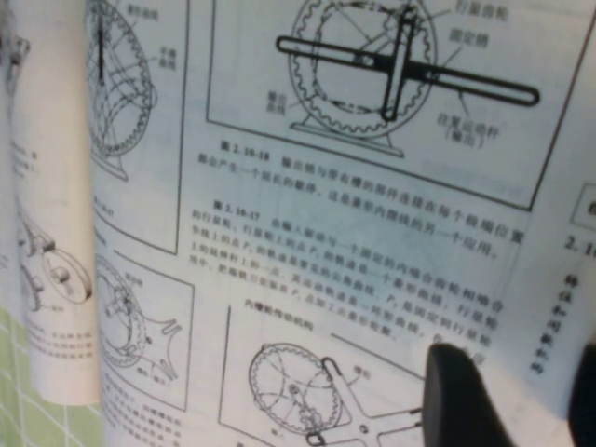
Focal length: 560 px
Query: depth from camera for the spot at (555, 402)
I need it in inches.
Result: Roughly 5.1 in
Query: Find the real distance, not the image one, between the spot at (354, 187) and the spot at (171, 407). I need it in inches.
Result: Roughly 4.5 in
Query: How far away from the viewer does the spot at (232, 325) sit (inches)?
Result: Roughly 7.0 in
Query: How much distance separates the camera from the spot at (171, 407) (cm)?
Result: Roughly 20.6 cm
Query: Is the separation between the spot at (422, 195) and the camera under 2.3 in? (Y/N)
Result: N
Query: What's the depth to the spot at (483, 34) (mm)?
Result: Roughly 116 mm
